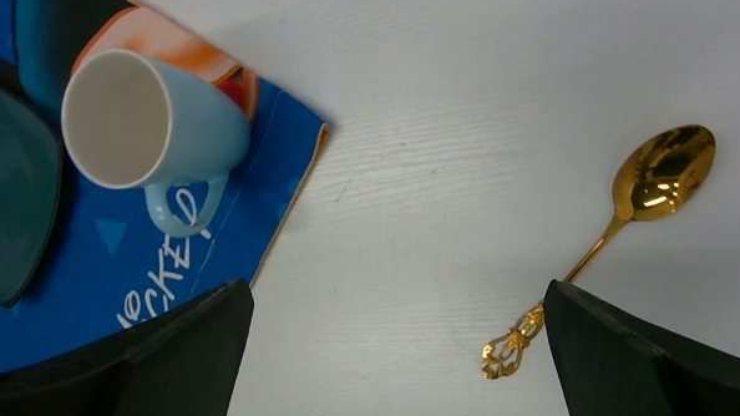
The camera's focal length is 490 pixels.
Operator: If the mug at (147,126) and the spoon at (668,167) got mixed up and traded places, where would the mug at (147,126) sit relative to the spoon at (668,167) afterward, right or left?
A. right
B. left
Robot: A.
Operator: To drag a cursor across this photo from the spoon at (668,167) to the mug at (147,126), which way would you move the mouse, left or right?
A. right
B. left
Robot: B.
Operator: To set a cup down right next to the placemat at (112,272), which side of the image should it go on, left or right?
A. left
B. right
Robot: A.
